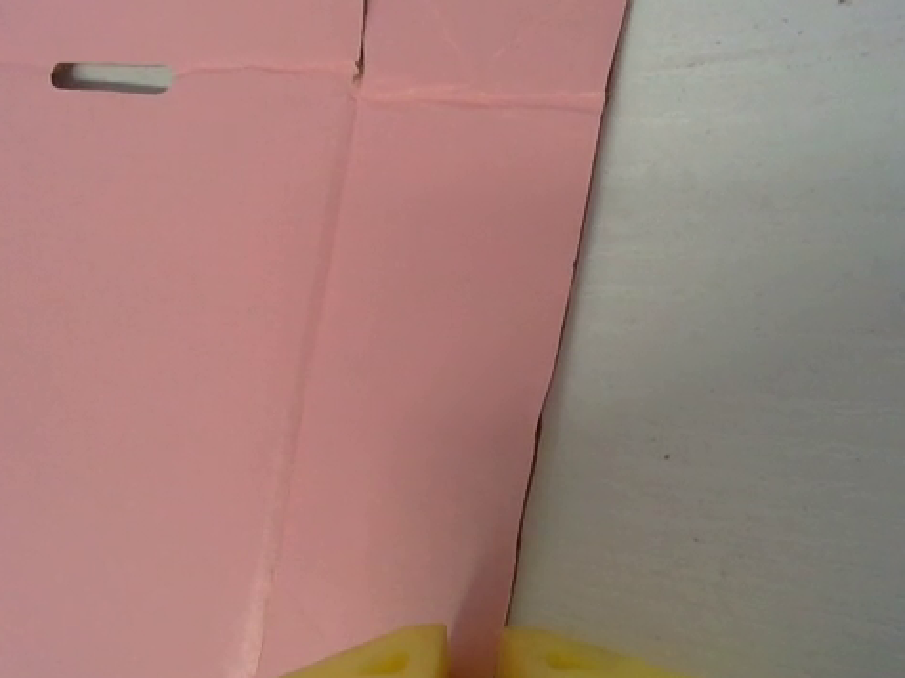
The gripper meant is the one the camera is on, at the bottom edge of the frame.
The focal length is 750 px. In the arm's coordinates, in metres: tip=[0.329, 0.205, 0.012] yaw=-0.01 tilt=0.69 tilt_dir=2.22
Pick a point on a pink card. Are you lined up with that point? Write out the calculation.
Pink card: pixel (205, 346)
Where the gripper would land if it went straight down: (473, 648)
Gap right in the picture ≈ -0.041 m
Gap up in the picture ≈ 0.040 m
Picture right, in the arm's axes = (cos(yaw), sin(yaw)) = (cos(-0.01), sin(-0.01)) = (1.000, -0.010)
Picture up, in the arm's axes = (-sin(yaw), cos(yaw)) = (0.010, 1.000)
Move = gap right · picture right + gap up · picture up = -0.041 · (1.000, -0.010) + 0.040 · (0.010, 1.000) = (-0.041, 0.040) m
Target = tip + move = (0.329, 0.205) + (-0.041, 0.040) = (0.288, 0.245) m
Distance to move = √((-0.041)² + 0.040²) = 0.057 m
Lined up (within 0.02 m)? 0.057 ≥ 0.02, so no
